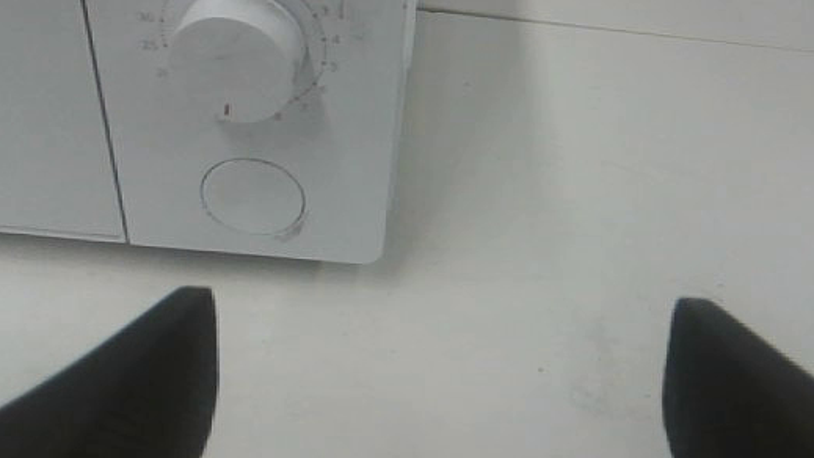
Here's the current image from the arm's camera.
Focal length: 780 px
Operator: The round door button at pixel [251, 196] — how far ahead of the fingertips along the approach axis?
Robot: 0.147 m
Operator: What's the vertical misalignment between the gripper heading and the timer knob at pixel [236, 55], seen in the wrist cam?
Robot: 0.016 m up
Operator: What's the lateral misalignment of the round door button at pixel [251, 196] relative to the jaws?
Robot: 0.066 m left
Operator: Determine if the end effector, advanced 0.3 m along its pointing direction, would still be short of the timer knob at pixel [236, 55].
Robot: no
